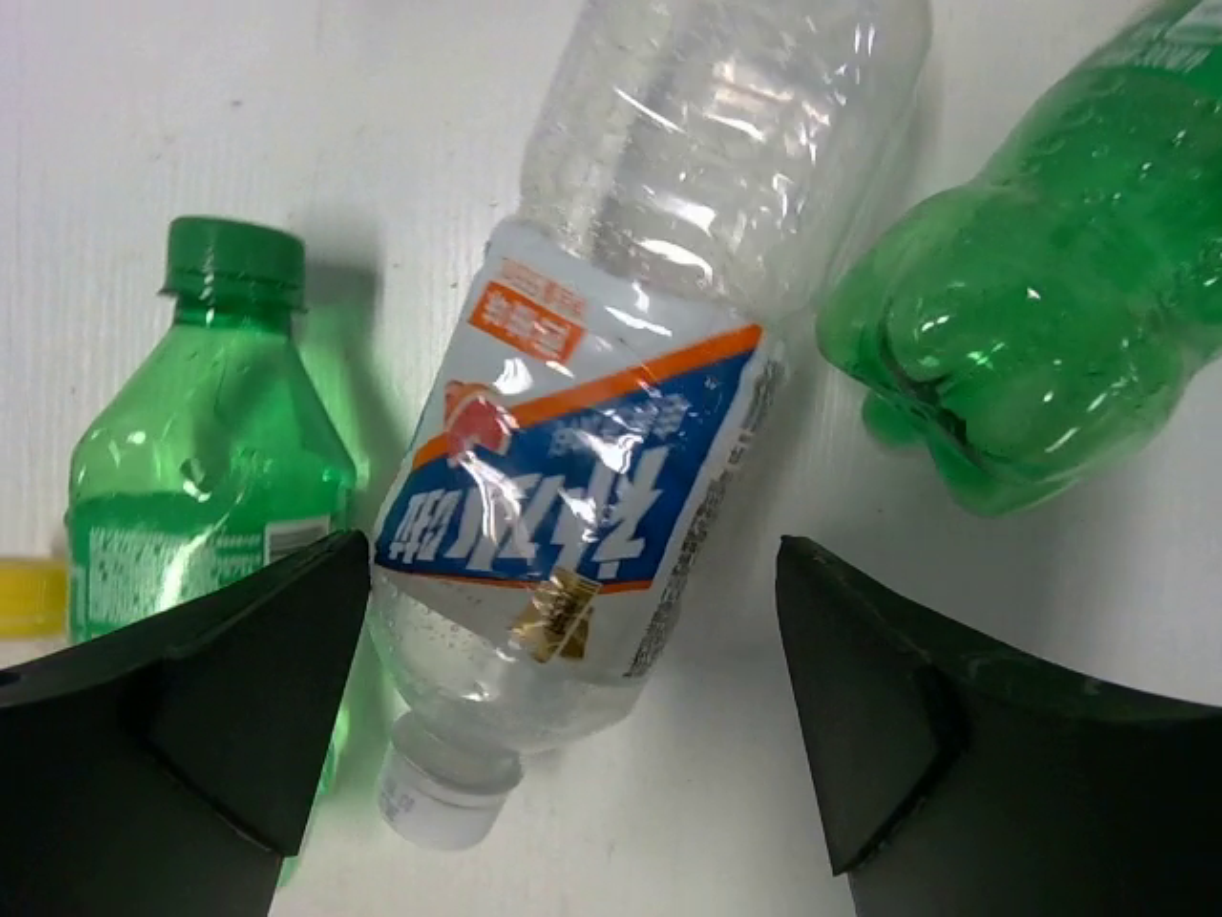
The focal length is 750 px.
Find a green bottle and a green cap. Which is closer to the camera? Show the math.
Green bottle: at (1028, 325), depth ≈ 12.4 cm
Green cap: at (218, 258), depth ≈ 16.5 cm
Depths: 12.4 < 16.5
Closer to the camera: green bottle
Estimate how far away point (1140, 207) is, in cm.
11.9
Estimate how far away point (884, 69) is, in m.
0.179
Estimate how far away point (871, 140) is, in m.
0.180
